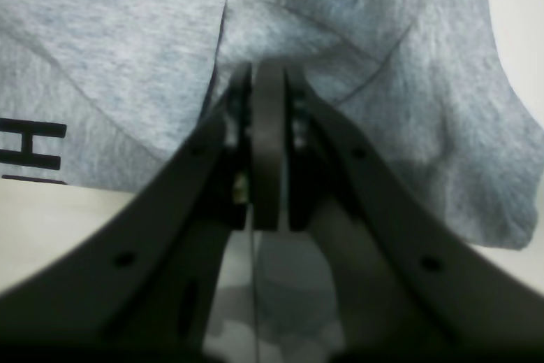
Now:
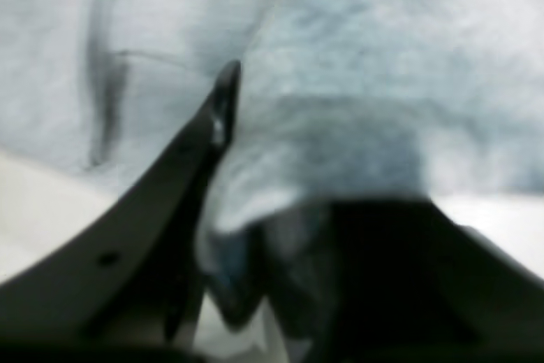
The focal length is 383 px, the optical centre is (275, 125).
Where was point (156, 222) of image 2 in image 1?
on the gripper
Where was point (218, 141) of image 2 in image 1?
on the gripper
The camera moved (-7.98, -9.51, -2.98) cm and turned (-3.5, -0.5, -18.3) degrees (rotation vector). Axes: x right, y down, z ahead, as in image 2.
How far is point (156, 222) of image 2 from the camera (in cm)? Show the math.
In image 1: it moves with the camera, so can't triangulate
Estimated depth ~ 6.4 cm
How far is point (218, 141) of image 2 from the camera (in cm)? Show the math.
In image 1: it moves with the camera, so can't triangulate
Estimated depth ~ 8.9 cm
